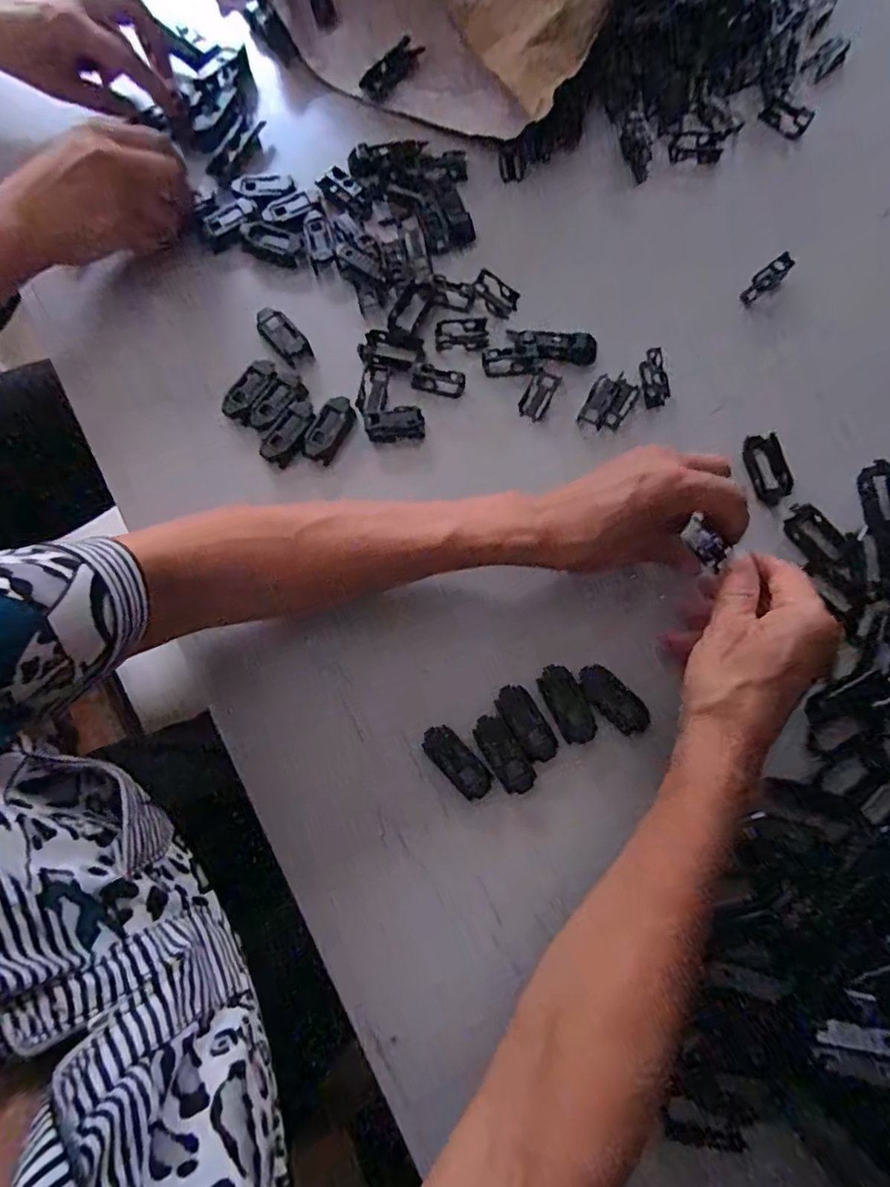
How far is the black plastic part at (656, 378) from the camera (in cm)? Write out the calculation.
Edges: (648, 349), (659, 408)
Physical span ≈ 4.4 cm
Span in pixels = √((659 − 648)² + (408 − 349)²) = 60 px
Focal length ≈ 570 px
Depth = focal length × physical span / span in pixels = 570 × 4.4 / 60 = 41.8 cm
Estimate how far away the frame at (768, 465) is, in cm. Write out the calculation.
Edges: (749, 435), (776, 506)
Physical span ≈ 5.3 cm
Span in pixels = √((776 − 749)² + (506 − 435)²) = 76 px
Depth = focal length × physical span / span in pixels = 570 × 5.3 / 76 = 39.8 cm
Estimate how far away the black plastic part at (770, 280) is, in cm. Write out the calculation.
Edges: (740, 301), (794, 259)
Physical span ≈ 5.2 cm
Span in pixels = √((794 − 740)² + (301 − 259)²) = 68 px
Depth = focal length × physical span / span in pixels = 570 × 5.2 / 68 = 43.6 cm
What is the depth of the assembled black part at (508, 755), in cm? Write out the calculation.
Edges: (480, 717), (527, 792)
Physical span ≈ 5.5 cm
Span in pixels = √((527 − 480)² + (792 − 717)²) = 89 px
Depth = focal length × physical span / span in pixels = 570 × 5.5 / 89 = 35.2 cm
